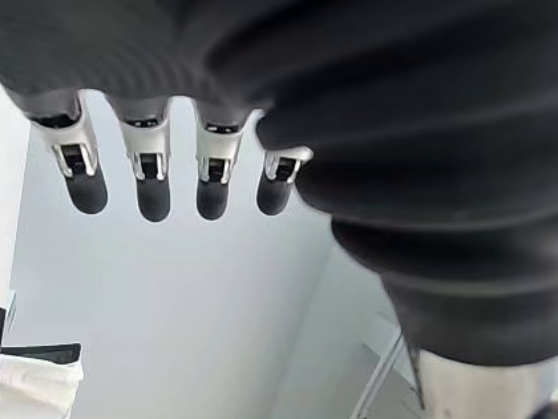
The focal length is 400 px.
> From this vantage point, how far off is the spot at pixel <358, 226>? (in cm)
7 cm
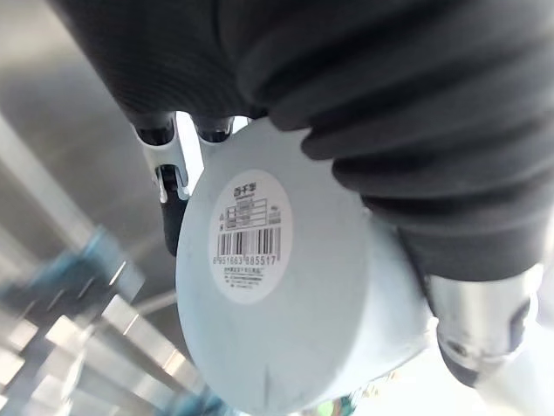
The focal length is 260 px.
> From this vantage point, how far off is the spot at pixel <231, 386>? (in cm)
8 cm
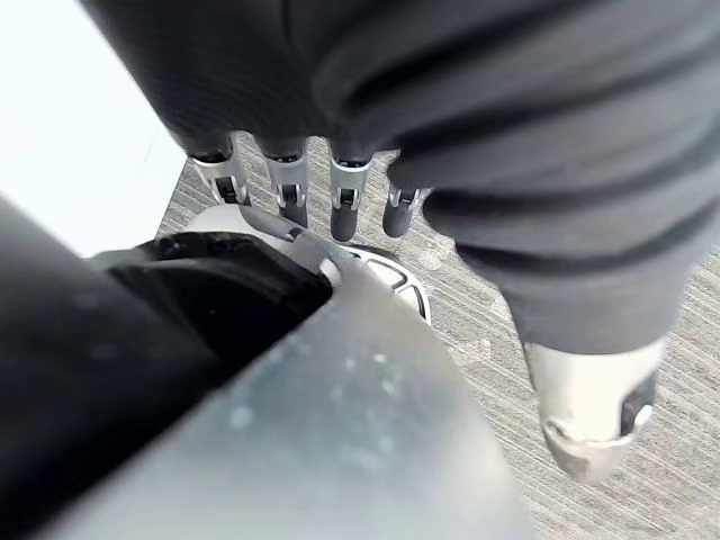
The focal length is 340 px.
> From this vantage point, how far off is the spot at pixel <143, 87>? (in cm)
8 cm
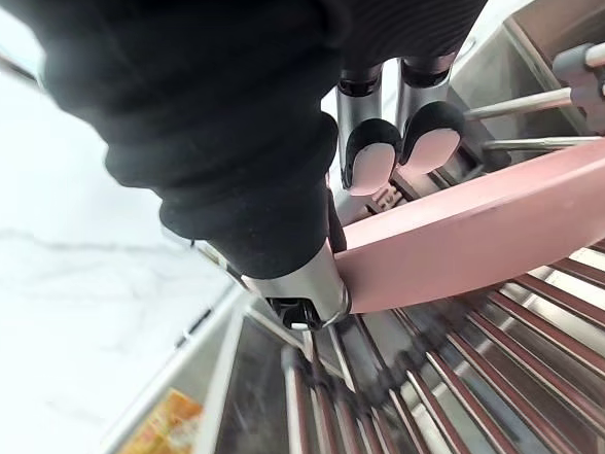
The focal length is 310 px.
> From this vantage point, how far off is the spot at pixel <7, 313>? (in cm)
37 cm
